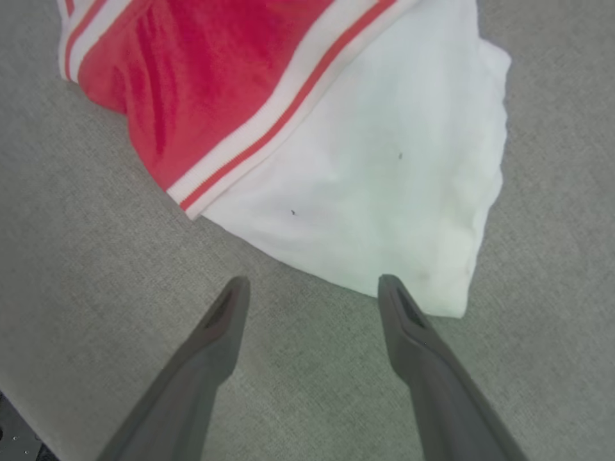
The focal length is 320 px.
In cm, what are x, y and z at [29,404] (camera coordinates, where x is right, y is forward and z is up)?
(-13.3, 14.5, -8.4)

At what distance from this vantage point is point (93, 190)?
0.14 meters

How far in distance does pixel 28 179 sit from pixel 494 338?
0.770 ft

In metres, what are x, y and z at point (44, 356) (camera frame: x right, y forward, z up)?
(-0.125, 0.145, -0.060)

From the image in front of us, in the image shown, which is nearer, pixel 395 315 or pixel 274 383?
pixel 395 315

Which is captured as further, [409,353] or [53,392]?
[53,392]

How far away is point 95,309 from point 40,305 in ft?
0.09

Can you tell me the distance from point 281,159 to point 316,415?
0.12 m

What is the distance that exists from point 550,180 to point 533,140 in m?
0.02

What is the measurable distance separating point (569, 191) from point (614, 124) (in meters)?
0.05

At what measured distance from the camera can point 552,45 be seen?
16.5 centimetres

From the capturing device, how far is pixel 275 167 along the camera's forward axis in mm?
128

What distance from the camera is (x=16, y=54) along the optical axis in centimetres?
13.8

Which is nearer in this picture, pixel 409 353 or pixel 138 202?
pixel 409 353

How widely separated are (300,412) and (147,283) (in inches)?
3.72

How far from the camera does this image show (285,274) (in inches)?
5.86

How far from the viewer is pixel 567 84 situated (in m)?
0.17

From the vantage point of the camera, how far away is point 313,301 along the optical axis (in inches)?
5.90

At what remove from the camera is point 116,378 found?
5.78 inches

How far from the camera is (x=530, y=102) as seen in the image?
0.16 meters

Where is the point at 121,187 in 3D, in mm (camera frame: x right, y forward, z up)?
(-85, 143, 20)
